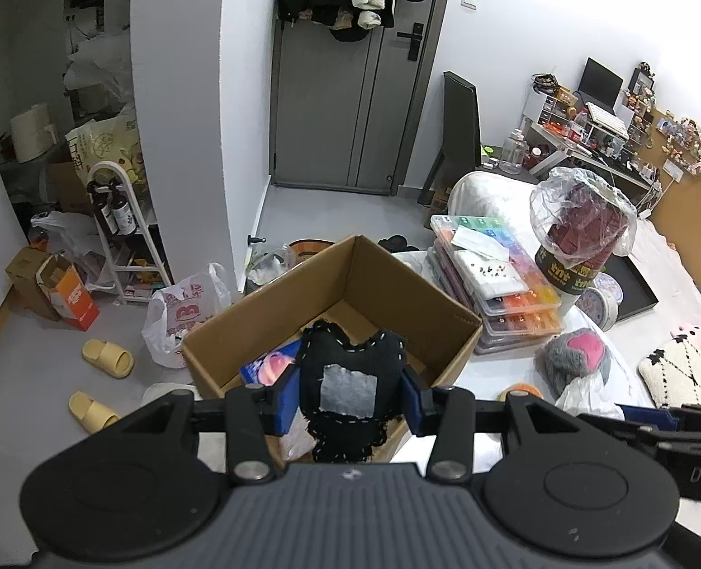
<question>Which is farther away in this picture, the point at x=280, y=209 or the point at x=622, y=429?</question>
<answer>The point at x=280, y=209 is farther.</answer>
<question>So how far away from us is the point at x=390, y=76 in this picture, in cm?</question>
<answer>That's 147 cm.</answer>
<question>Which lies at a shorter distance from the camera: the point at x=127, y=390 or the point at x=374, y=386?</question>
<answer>The point at x=374, y=386 is nearer the lens.</answer>
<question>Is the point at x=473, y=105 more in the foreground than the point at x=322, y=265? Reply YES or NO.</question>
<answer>NO</answer>
